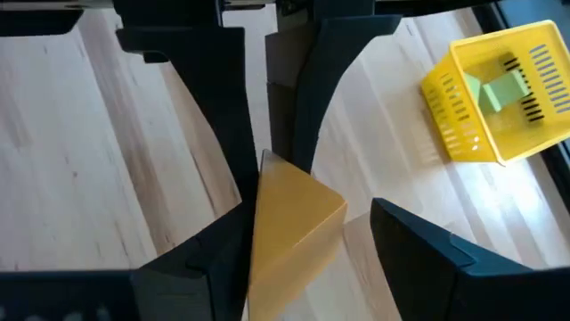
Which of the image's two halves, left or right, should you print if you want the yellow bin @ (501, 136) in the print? right
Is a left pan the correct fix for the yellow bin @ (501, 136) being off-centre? no
